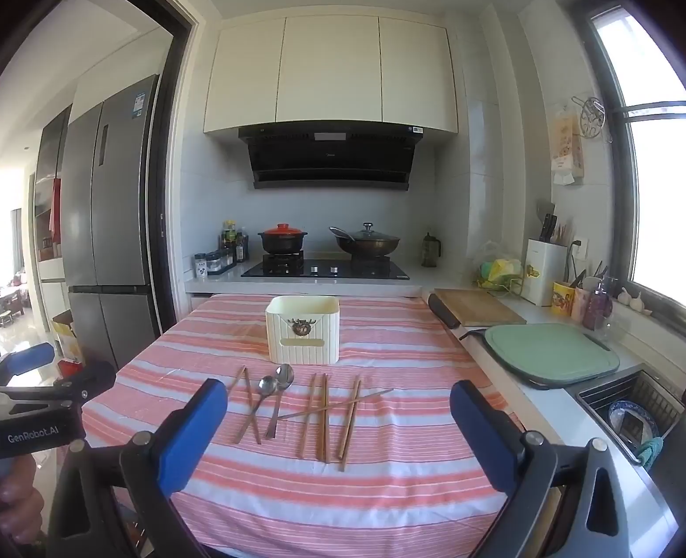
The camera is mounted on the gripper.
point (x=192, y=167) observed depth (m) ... 1.06
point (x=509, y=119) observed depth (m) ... 0.91
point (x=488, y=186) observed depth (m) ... 1.06
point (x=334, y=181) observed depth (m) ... 1.46
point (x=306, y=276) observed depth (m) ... 1.18
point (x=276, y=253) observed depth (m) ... 1.31
